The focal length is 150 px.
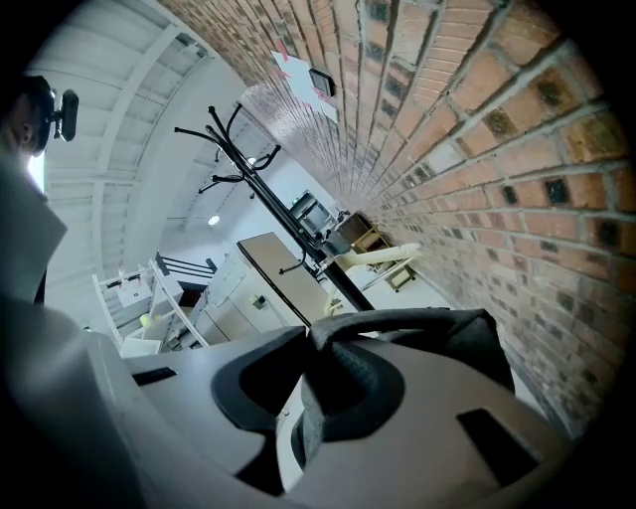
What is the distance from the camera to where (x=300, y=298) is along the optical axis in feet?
6.46

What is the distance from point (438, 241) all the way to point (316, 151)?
1261 millimetres

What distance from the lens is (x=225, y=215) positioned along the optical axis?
567.0 centimetres

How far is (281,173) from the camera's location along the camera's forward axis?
16.819 feet

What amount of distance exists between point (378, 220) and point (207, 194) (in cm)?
598.9

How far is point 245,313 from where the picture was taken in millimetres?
2056

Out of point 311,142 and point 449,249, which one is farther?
point 311,142

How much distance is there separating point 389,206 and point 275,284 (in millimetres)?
1534

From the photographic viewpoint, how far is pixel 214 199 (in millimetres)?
5036

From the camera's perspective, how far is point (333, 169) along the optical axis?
134.7cm

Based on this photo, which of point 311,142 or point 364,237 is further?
point 364,237

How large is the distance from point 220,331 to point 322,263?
313.4 cm

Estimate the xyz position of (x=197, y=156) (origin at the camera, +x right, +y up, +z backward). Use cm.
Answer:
(-352.5, 282.5, -327.3)

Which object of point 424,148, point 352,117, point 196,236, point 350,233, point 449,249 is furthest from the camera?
point 196,236

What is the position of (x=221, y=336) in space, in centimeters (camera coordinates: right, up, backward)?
(-190.1, -167.2, -245.5)

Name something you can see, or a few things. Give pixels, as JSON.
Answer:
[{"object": "dark strap", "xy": [343, 382]}]

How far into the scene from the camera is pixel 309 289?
2.23 meters

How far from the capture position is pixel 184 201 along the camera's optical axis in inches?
159.78
